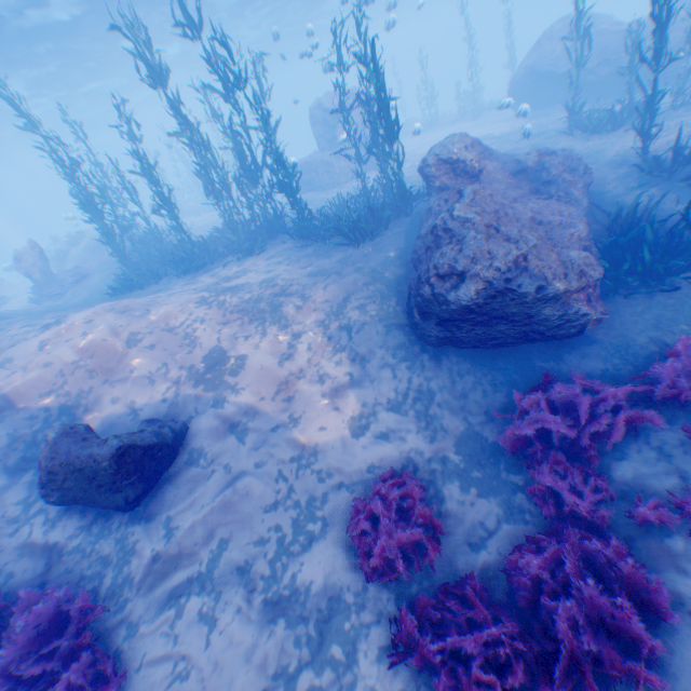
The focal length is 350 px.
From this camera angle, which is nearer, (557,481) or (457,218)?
(557,481)

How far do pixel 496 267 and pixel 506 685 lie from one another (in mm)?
5527

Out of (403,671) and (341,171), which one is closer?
(403,671)

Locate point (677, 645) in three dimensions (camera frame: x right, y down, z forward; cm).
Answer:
(339, 306, 353)

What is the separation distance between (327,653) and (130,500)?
12.7 ft

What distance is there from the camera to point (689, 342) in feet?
18.3

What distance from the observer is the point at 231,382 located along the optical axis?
23.8ft

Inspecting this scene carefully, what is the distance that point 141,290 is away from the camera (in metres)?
13.4

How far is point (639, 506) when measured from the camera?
14.4 feet

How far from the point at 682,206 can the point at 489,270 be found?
5770mm

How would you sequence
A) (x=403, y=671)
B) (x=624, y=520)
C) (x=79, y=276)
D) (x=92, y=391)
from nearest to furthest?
1. (x=403, y=671)
2. (x=624, y=520)
3. (x=92, y=391)
4. (x=79, y=276)

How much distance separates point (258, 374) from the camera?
7.25m

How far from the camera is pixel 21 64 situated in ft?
77.1

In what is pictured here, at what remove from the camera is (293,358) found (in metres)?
7.38

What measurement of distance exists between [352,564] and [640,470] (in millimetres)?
4229

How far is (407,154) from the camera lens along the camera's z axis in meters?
22.7

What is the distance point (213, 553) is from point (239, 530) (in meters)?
0.46

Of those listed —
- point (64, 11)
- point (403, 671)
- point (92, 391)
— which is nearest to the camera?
point (403, 671)

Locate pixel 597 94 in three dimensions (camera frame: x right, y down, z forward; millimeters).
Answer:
(12142, -12090, 16641)

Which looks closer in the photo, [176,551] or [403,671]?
[403,671]

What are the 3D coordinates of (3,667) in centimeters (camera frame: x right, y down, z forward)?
(-416, 393, 421)

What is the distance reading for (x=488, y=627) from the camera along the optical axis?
3.90m

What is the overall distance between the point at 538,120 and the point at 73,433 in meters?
23.2
